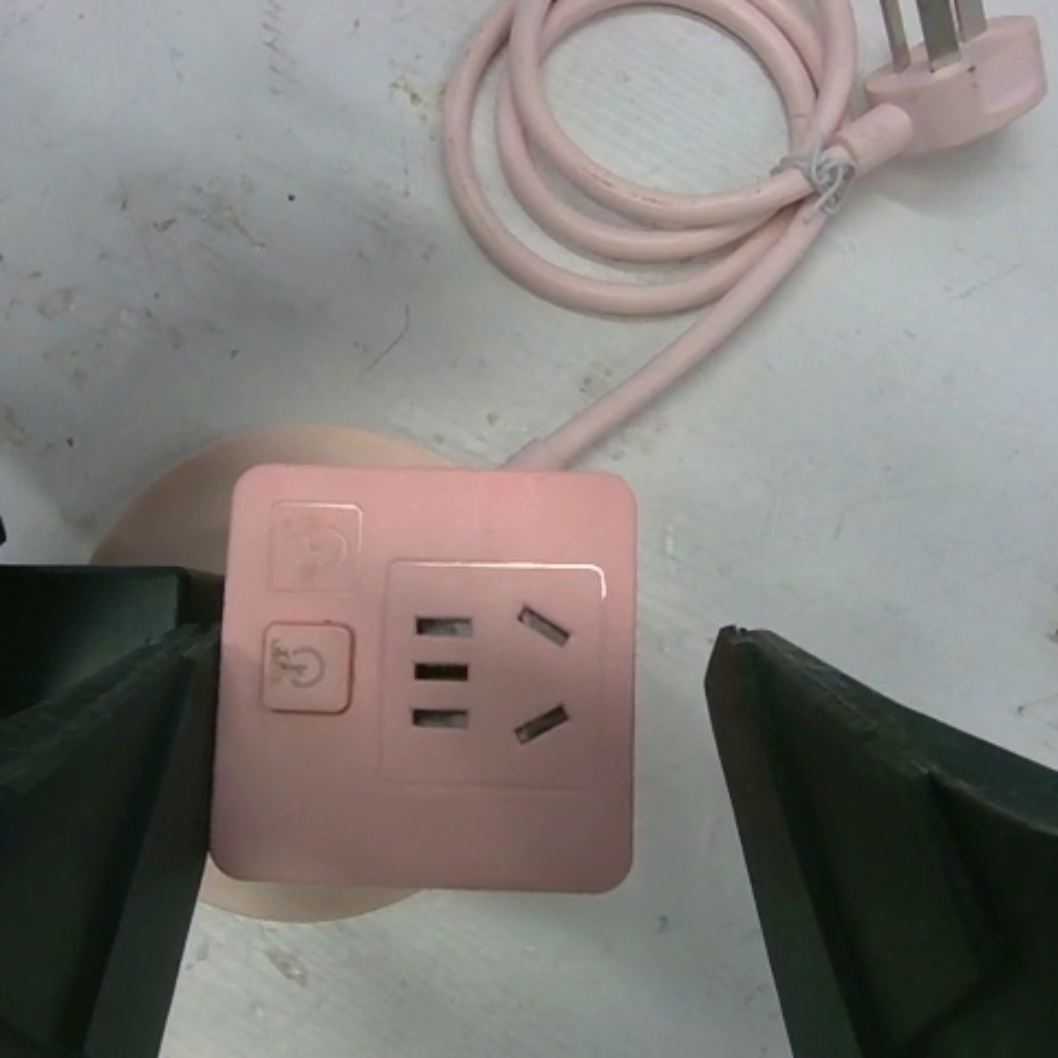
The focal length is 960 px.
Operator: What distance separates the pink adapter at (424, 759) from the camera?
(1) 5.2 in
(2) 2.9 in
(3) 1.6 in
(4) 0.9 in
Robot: (1) 5.2 in
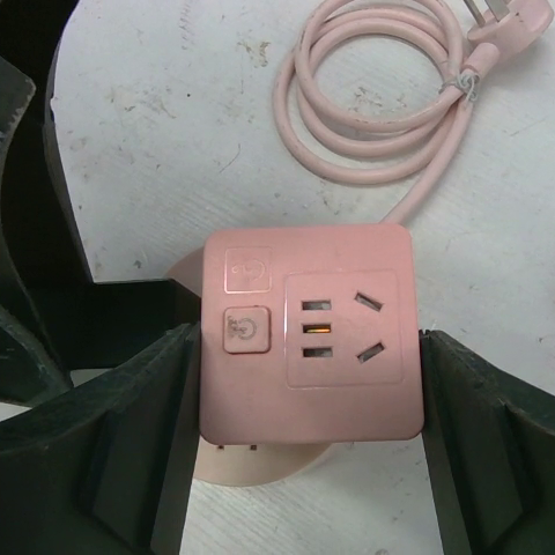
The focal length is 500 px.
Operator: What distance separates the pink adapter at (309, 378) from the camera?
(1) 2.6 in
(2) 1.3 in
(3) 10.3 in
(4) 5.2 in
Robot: (4) 5.2 in
